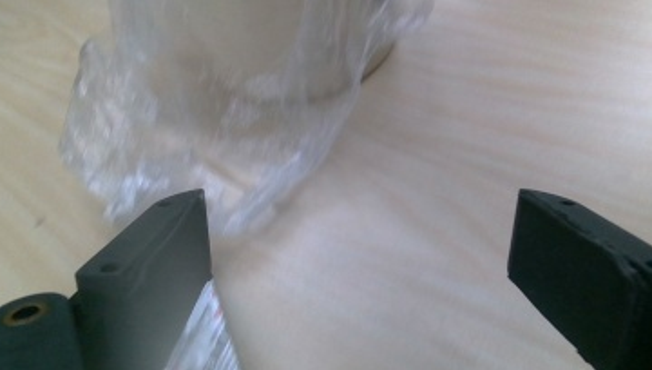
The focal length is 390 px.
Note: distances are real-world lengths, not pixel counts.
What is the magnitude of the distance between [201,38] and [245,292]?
0.125 metres

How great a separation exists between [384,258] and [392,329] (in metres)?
0.030

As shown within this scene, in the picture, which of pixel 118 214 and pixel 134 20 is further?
pixel 134 20

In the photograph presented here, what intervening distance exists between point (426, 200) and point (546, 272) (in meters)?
0.100

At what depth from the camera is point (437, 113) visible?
21.4 centimetres

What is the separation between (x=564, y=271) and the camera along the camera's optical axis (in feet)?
0.262

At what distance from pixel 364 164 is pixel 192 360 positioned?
11.7 cm

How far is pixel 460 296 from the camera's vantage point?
15.8 centimetres

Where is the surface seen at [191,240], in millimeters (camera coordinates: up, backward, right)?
(-12, -87, -30)

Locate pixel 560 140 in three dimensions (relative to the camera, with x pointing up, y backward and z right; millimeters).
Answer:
(22, -194, 116)

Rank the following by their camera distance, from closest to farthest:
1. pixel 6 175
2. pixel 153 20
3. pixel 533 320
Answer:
pixel 533 320
pixel 153 20
pixel 6 175

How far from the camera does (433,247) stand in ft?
0.561

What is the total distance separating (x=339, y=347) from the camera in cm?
15.3

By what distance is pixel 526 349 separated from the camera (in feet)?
0.473

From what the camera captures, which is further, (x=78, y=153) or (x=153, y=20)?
(x=153, y=20)

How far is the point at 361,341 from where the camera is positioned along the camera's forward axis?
0.153 metres

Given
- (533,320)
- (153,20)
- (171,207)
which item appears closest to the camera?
(171,207)

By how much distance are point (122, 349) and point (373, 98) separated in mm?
190

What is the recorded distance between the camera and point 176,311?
0.259ft

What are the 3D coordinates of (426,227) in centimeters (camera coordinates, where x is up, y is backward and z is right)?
(-1.9, -17.7, 4.5)

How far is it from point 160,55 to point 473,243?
181 millimetres

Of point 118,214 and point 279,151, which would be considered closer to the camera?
point 118,214

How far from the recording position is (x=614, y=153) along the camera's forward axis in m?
0.185
